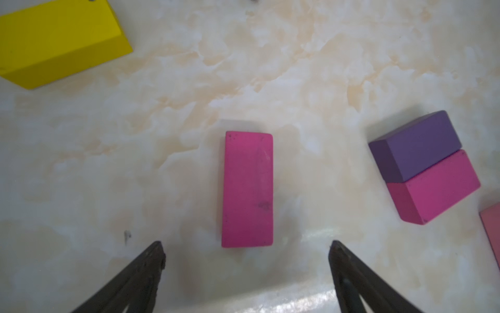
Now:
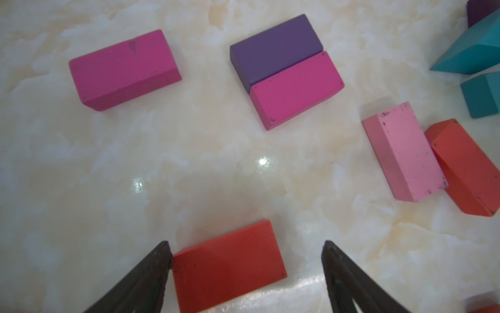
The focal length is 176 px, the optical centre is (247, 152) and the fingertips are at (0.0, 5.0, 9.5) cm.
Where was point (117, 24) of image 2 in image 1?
[263, 97]
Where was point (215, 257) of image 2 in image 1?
out of view
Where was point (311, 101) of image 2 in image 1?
[455, 202]
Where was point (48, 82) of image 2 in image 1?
[198, 158]
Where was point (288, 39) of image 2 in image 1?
[433, 136]
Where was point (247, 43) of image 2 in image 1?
[400, 139]
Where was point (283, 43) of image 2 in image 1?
[430, 141]
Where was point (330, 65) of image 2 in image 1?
[469, 164]
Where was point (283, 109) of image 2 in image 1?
[433, 210]
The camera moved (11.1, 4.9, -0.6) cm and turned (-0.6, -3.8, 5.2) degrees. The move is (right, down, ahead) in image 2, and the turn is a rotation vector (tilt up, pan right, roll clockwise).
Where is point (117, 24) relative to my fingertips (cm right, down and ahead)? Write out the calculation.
Match in image 1: (263, 97)
Lens distortion: small
Corrected for the turn = (263, 97) rotated by (0.6, 3.8, -5.2) degrees = (270, 93)
Parallax in x = 270 − 117 = 153 px
Pixels from centre = 270 − 247 = 23 px
Depth = (focal length × move right − pixels from centre × move ahead) / parallax = (176 × 11.1 − 23 × (-0.6)) / 153 = (1953.6 − (-13.8)) / 153 = 1967.4 / 153 = 12.9 cm
Right of the camera ≈ -9.6 cm
Down from the camera ≈ -8.8 cm
Offset = (right, down, depth) − fingertips = (-9.6, -8.8, 12.9) − (0.0, 5.0, 9.5) = (-9.6, -13.8, 3.4) cm
Between the fingers? no
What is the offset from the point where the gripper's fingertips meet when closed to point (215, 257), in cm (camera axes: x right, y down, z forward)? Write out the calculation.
Match in image 1: out of view, so can't triangulate
Estimated depth ≈ 9.2 cm
Right of the camera ≈ -1.7 cm
Down from the camera ≈ 5.1 cm
Offset = (right, down, depth) − fingertips = (-1.7, 5.1, 9.2) − (0.0, 5.0, 9.5) = (-1.7, 0.1, -0.3) cm
Between the fingers? yes
